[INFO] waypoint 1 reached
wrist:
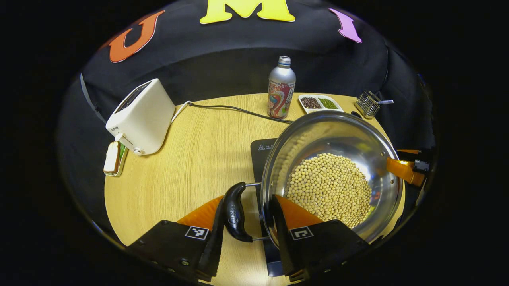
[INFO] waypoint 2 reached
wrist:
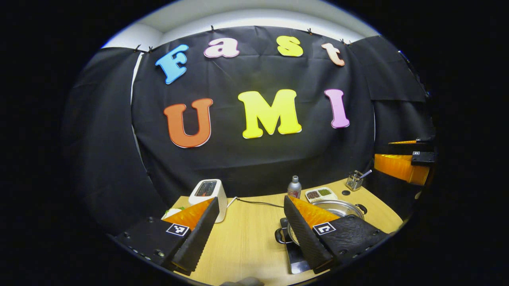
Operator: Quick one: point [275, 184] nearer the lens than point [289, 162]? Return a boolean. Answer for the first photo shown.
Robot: true
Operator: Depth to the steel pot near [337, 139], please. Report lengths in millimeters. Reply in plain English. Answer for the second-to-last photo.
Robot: The steel pot near [337, 139] has a depth from the camera of 203 millimeters.
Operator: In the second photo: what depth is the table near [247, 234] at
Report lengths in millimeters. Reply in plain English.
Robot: The table near [247, 234] appears at a camera distance of 392 millimeters.
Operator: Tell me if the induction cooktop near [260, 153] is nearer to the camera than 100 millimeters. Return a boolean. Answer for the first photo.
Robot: false
